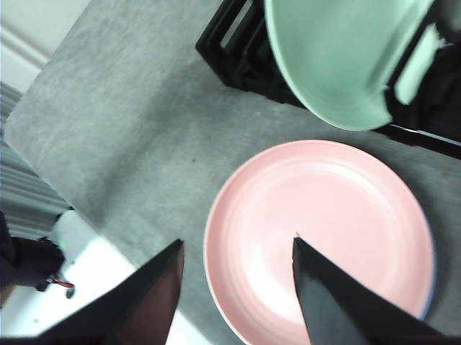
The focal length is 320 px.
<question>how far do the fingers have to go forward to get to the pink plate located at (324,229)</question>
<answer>Still 169 millimetres.</answer>
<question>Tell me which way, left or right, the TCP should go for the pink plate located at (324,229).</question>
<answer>Right, judging by the image.</answer>
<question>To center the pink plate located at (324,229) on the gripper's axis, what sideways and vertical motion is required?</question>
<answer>The gripper should go 85 millimetres right and 95 millimetres down.</answer>
